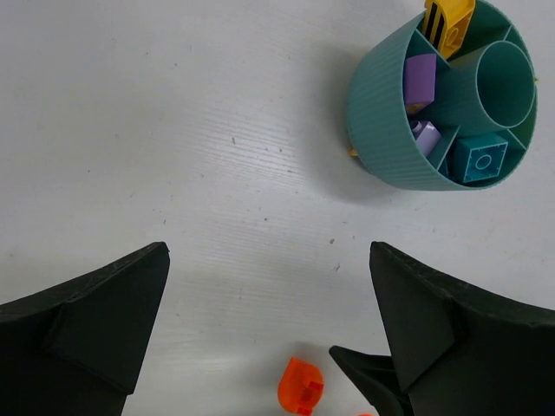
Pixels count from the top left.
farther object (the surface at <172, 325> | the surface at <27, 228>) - The surface at <172, 325>.
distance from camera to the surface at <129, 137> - 258 millimetres.
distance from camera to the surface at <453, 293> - 86 millimetres.
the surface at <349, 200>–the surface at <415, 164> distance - 88 millimetres.
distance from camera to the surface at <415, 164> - 254 millimetres.
